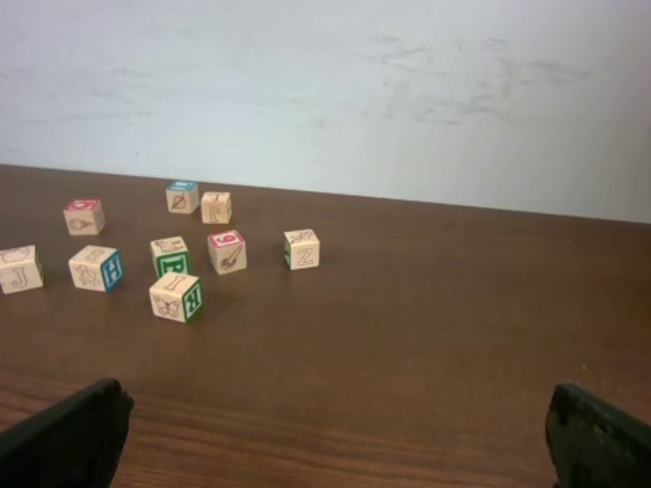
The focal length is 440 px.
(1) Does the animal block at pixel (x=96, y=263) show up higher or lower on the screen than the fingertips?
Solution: Higher
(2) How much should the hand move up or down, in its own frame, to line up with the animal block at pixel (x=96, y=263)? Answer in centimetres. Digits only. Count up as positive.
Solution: -10.7
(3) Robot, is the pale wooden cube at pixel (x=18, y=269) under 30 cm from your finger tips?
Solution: No
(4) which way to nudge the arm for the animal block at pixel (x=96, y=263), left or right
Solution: left
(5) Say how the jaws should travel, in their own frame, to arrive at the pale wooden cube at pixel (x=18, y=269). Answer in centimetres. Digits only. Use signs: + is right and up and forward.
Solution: -28.3, -11.1, 26.9
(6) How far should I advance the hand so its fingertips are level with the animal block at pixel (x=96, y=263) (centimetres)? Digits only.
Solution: 27.3
